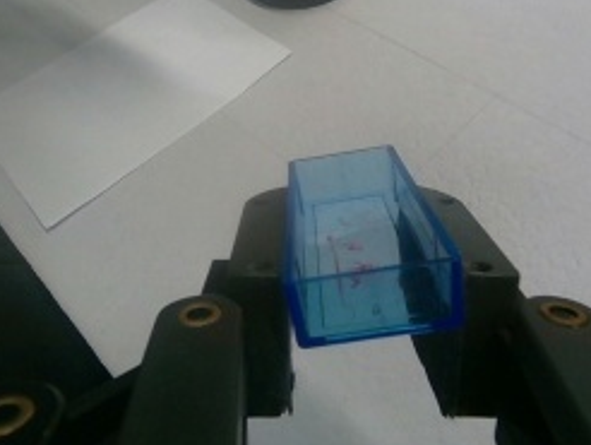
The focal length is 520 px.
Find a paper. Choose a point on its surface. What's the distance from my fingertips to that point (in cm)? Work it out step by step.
Where the fingertips would meet: at (343, 231), depth ≈ 11.2 cm
Paper: at (94, 111), depth ≈ 26.6 cm
Forward = object depth - fingertip depth = 26.6 - 11.2 = 15.4 cm
Right of the fingertips ≈ -11.4 cm
Down from the fingertips ≈ -5.2 cm
Distance = √(forward² + right² + down²) = √(15.4² + (-11.4)² + (-5.2)²) = 19.9 cm
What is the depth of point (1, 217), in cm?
23.4
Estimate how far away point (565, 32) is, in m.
0.259
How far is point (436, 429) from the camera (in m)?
0.165
